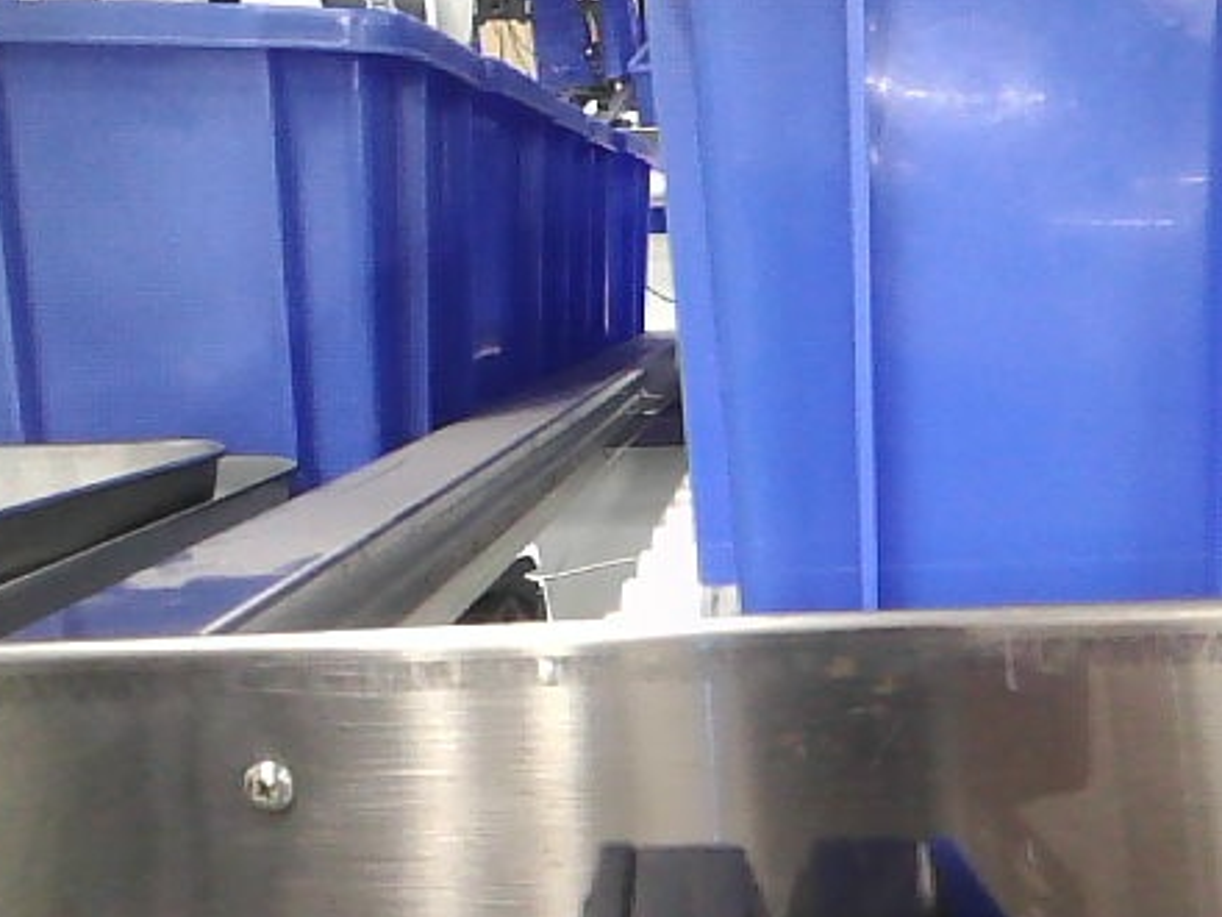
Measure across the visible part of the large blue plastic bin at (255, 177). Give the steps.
Actual size ≈ 14.7 cm
Opposite edges: (247, 449), (261, 10)
Size in the image = √((261 - 247)² + (449 - 10)²) = 439 px
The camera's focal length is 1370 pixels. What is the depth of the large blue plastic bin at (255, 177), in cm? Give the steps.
Distance from the camera = focal length · actual size / size in the image = 1370 · 14.7 / 439 = 45.9 cm
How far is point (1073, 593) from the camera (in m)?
0.252
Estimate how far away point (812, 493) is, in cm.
25.2
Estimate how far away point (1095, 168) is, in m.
0.237
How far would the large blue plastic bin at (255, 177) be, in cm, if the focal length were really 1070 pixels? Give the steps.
Distance from the camera = focal length · actual size / size in the image = 1070 · 14.7 / 439 = 35.8 cm
